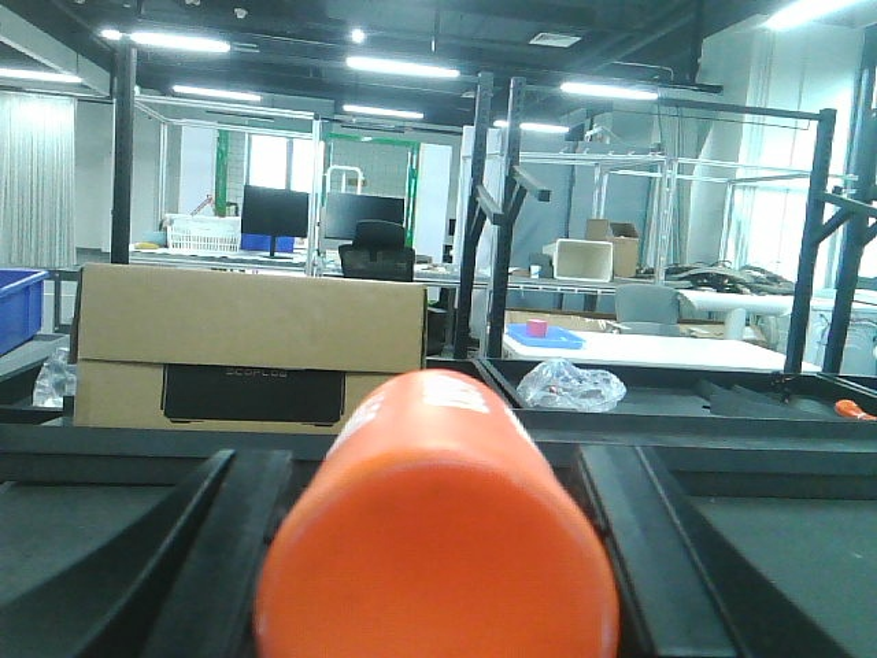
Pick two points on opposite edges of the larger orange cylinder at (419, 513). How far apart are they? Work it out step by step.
Real span ≈ 3.6 cm
Endpoints: (289, 513), (581, 513)
Apparent span = 581 − 289 = 292 px
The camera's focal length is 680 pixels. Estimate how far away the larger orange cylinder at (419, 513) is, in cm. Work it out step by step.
Depth = focal length × real span ÷ apparent span = 680 × 3.6 ÷ 292 = 8.4 cm
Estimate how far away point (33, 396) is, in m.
1.300
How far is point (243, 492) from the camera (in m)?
0.097
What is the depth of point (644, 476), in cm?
9.9
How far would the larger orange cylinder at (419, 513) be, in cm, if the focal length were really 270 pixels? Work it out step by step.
Depth = focal length × real span ÷ apparent span = 270 × 3.6 ÷ 292 = 3.3 cm
